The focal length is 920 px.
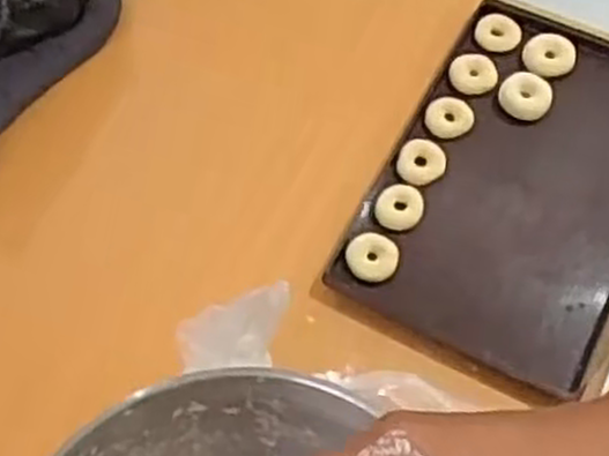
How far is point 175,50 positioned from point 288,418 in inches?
19.72

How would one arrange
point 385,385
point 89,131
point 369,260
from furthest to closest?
point 89,131, point 369,260, point 385,385

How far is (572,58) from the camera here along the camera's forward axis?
0.915 m

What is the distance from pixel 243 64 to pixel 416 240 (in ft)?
0.907

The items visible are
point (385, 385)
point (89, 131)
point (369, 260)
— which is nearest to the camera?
point (385, 385)

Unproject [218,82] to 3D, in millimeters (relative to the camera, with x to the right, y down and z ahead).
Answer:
(-89, -152, 960)

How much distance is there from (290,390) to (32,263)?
440 mm

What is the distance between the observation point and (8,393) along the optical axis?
0.902 m

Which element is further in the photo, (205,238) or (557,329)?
(205,238)

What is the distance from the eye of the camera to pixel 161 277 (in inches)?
37.08

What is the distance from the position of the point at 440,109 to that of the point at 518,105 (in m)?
0.078

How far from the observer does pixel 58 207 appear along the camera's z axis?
0.913 meters

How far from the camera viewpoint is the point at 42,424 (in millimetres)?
912

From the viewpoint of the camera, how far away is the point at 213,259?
3.125ft

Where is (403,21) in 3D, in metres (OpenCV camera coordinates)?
(0.107, -0.222, 0.978)

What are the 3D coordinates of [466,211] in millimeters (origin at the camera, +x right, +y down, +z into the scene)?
(153, -15, 866)

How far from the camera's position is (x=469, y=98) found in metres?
0.906

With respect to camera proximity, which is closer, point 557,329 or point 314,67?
point 557,329

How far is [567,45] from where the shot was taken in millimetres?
916

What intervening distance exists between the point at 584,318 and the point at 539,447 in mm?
522

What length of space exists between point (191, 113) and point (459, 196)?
290 mm

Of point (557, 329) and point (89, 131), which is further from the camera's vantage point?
point (89, 131)

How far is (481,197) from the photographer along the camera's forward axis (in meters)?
0.873
